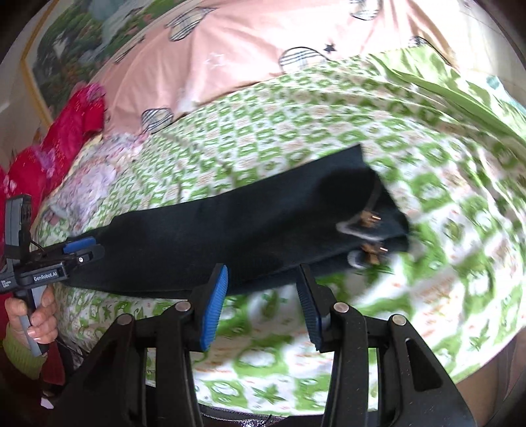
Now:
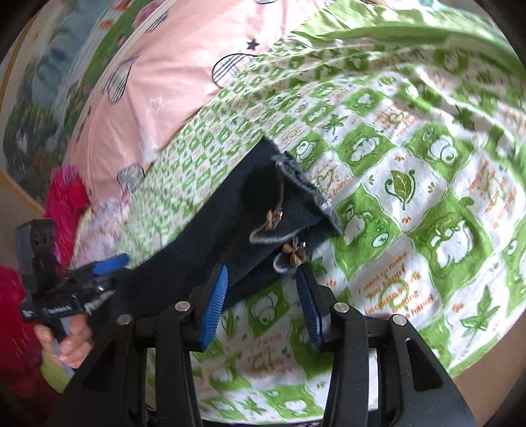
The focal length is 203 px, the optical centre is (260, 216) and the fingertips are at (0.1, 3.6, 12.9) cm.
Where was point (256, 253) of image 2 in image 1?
[340, 242]
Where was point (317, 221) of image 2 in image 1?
[402, 234]
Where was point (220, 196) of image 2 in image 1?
[293, 176]
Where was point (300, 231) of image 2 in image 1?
[388, 238]
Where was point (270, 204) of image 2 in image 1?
[355, 205]
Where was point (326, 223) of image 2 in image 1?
[403, 239]
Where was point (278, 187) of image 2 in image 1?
[369, 193]
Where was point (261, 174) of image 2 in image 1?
[353, 176]
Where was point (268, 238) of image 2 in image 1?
[360, 233]
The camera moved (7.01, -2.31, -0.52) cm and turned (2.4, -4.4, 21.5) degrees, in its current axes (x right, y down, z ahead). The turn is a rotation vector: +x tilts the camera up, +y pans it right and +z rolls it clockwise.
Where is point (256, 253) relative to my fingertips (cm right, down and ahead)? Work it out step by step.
In image 1: (340, 242)
Lens distortion: small
With the camera's turn undone = (340, 242) rotated by (-2.4, 4.4, -21.5) degrees = (364, 216)
Shift in x = 364 - 256 = 108 px
Pixels from centre = 364 - 260 = 104 px
Depth = (focal length · move right - pixels from centre · move ahead) / shift = (203 · 7.01 - 104 · (-0.52)) / 108 = (1423.03 - (-54.08)) / 108 = 1477.11 / 108 = 13.7 cm
Right of the camera = (x - centre x) · depth / focal length = (256 - 260) · 13.7 / 203 = -0.3 cm
Down from the camera = (y - centre y) · depth / focal length = (253 - 216) · 13.7 / 203 = 2.5 cm
From the fingertips = (right, down, depth) - fingertips = (-0.3, 2.5, 13.7) - (0.1, 3.6, 12.9) = (-0.4, -1.1, 0.8) cm
Between the fingers? maybe
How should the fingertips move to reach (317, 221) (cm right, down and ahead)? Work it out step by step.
In image 1: (402, 234)
Lens distortion: too large to triangulate
Depth by eye ≈ 11.0 cm
Right of the camera = (x - centre x) · depth / focal length = (317 - 260) · 11.0 / 203 = 3.1 cm
Down from the camera = (y - centre y) · depth / focal length = (221 - 216) · 11.0 / 203 = 0.3 cm
From the fingertips = (right, down, depth) - fingertips = (3.1, 0.3, 11.0) - (0.1, 3.6, 12.9) = (3.0, -3.3, -1.9) cm
Between the fingers? no
